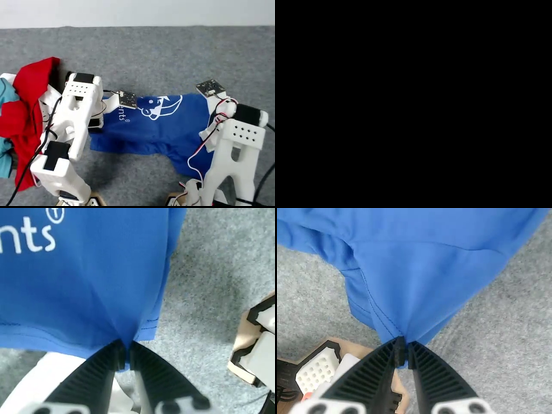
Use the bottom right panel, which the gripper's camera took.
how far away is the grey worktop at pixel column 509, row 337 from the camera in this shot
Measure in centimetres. 22.8 centimetres
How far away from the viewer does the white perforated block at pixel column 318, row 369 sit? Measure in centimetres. 22.6 centimetres
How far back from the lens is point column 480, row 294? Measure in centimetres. 20.7 centimetres
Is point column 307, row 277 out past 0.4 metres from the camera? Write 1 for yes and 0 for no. 0
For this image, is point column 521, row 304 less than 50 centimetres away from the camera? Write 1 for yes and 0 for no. 1
